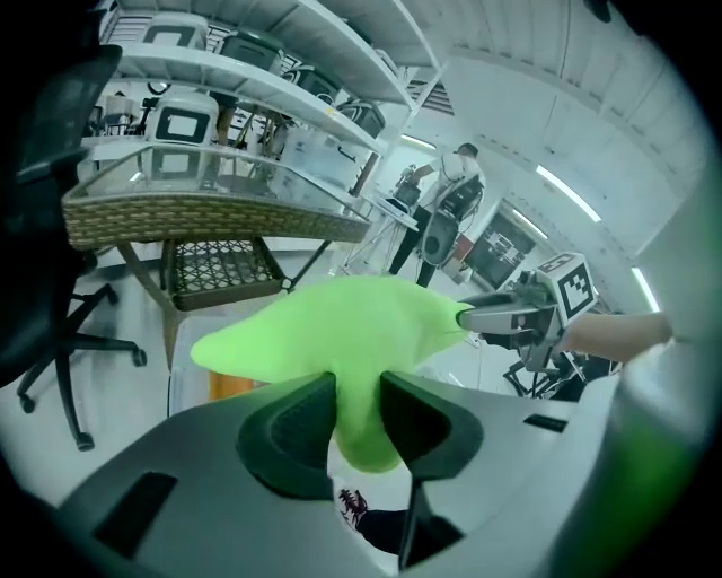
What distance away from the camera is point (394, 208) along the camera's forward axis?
40.62 inches

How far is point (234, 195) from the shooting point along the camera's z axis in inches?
7.54

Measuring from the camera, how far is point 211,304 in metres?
0.41

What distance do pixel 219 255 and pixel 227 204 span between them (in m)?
0.48

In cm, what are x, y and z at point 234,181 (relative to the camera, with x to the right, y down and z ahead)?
(-25.8, -23.1, 27.6)

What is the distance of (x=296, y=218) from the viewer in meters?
0.28

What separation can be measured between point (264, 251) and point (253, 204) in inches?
19.33

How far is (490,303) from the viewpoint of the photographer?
8.88 inches

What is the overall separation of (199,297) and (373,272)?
5.207ft

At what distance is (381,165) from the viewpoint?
1056 mm

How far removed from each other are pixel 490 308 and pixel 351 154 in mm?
1253

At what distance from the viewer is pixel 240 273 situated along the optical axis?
0.53 m

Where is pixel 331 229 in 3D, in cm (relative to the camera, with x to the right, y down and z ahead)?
(-5.6, -13.3, 36.0)

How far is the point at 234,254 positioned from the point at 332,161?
0.89 metres

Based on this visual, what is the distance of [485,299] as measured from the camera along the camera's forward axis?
0.23 metres

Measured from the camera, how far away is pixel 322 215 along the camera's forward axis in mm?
316

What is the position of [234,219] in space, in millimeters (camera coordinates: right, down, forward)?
(-180, -104, 207)

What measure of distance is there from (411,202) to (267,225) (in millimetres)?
1821
